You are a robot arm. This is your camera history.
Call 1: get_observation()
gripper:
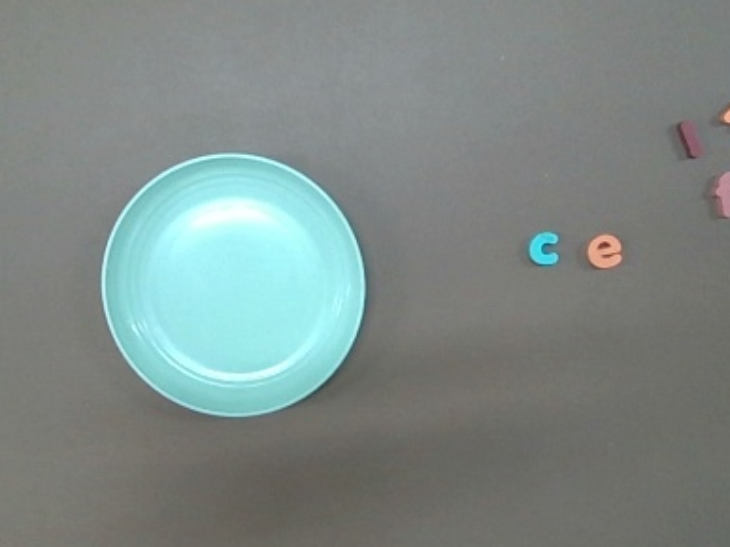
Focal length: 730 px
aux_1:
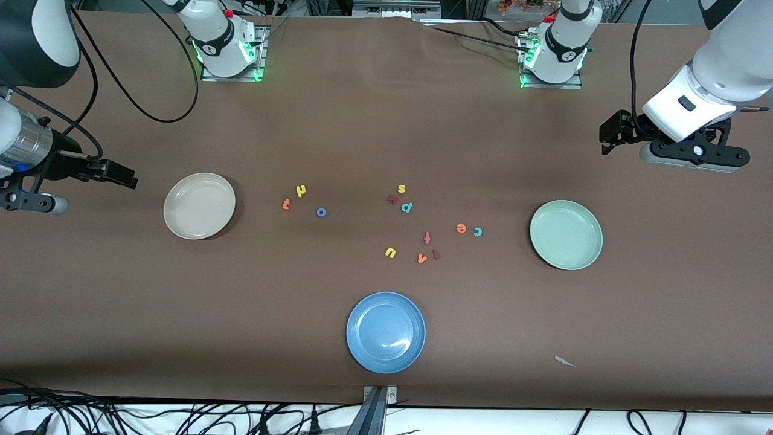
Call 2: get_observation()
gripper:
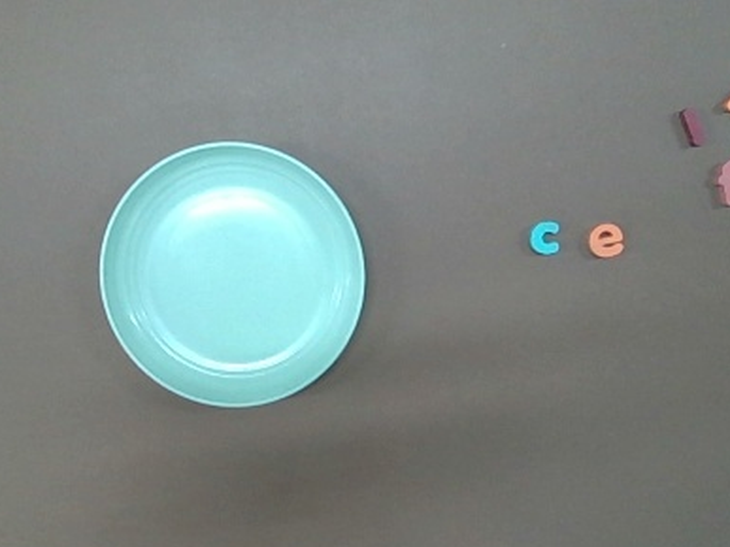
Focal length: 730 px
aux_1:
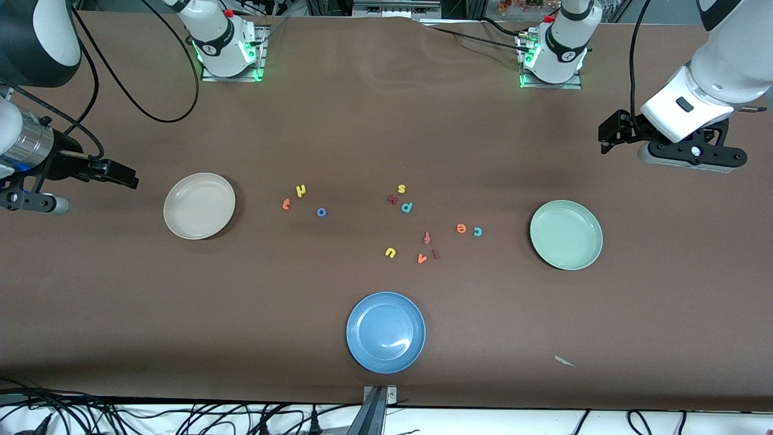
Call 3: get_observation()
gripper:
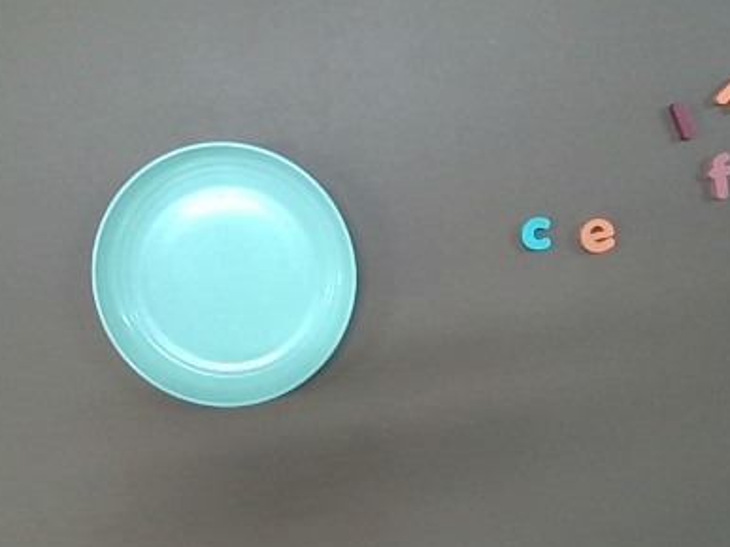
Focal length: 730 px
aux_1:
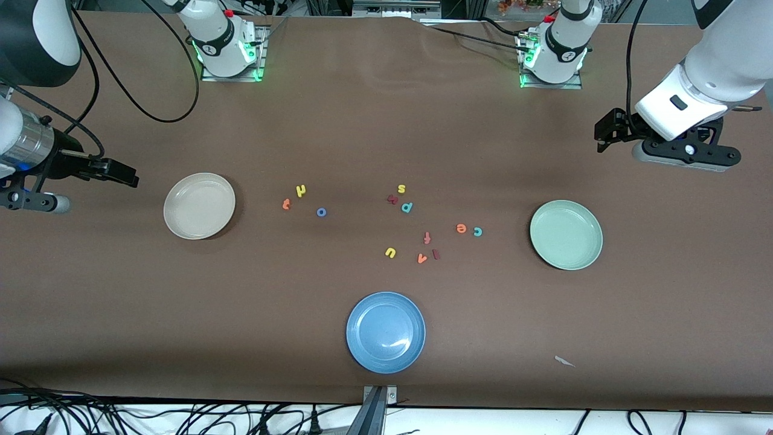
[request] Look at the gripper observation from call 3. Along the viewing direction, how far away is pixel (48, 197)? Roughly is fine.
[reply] 545 millimetres or so.
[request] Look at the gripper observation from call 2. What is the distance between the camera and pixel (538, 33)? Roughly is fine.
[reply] Around 554 millimetres.
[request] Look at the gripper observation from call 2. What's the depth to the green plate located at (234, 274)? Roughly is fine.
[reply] Estimated at 552 millimetres.
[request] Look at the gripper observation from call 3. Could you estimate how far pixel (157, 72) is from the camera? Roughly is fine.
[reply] I'd say 541 millimetres.
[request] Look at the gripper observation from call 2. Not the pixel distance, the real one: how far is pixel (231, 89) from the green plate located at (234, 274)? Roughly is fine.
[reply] approx 138 millimetres
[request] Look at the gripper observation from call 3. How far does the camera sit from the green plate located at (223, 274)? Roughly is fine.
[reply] 552 millimetres, roughly.
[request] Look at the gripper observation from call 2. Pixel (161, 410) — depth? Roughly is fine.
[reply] Around 567 millimetres.
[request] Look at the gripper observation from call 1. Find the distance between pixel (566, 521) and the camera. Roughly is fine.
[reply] Approximately 595 millimetres.
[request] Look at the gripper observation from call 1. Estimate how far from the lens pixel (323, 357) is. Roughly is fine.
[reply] That's 552 millimetres.
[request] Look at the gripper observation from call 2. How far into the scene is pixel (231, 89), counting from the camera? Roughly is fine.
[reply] It's roughly 545 millimetres from the lens.
